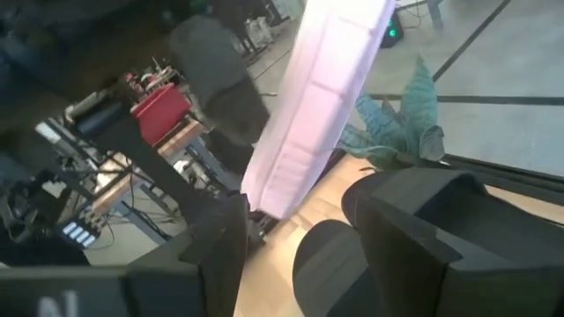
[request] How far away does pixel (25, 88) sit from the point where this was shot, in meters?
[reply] About 0.137 m.
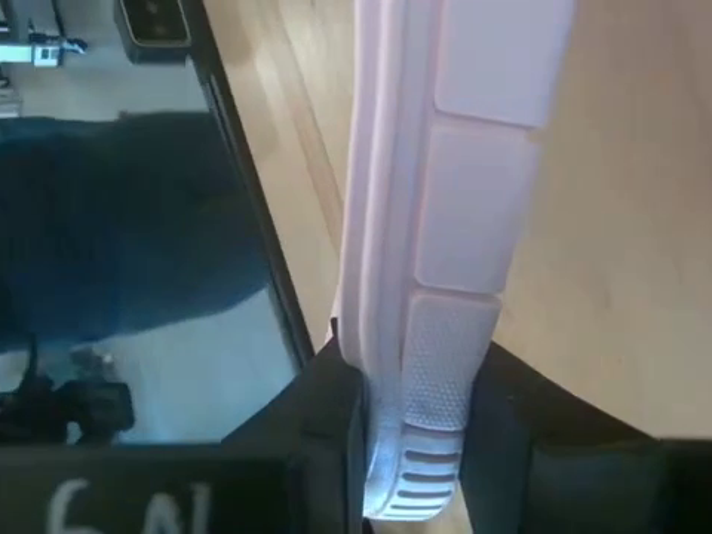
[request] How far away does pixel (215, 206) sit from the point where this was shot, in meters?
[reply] About 0.792 m.
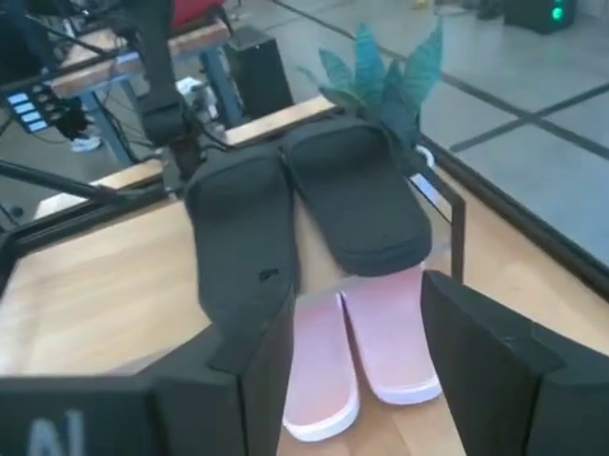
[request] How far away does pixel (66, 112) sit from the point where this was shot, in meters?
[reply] About 1.793 m.
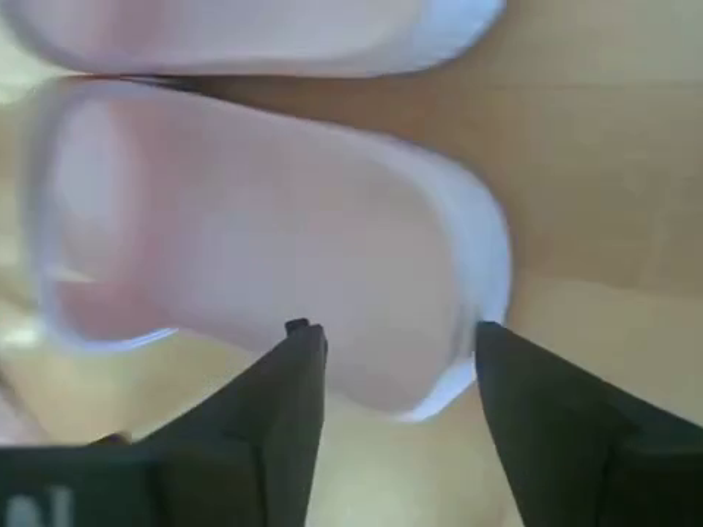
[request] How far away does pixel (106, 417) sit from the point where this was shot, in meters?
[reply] About 0.320 m.
